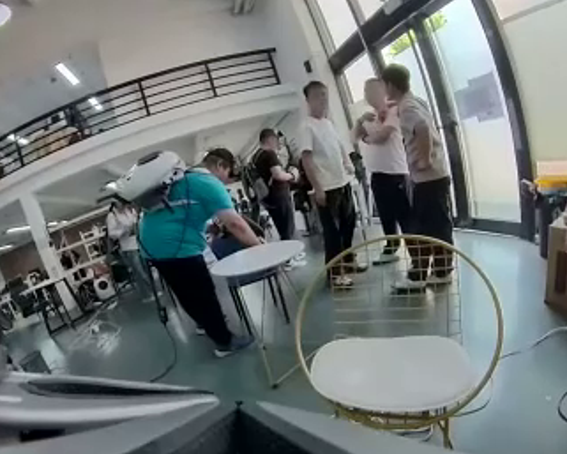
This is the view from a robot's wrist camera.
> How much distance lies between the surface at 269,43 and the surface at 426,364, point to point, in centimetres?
About 599.1 centimetres, straight-line.
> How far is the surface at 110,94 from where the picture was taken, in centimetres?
407.4 centimetres.
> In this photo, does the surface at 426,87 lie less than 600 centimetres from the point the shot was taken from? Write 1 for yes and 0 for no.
1
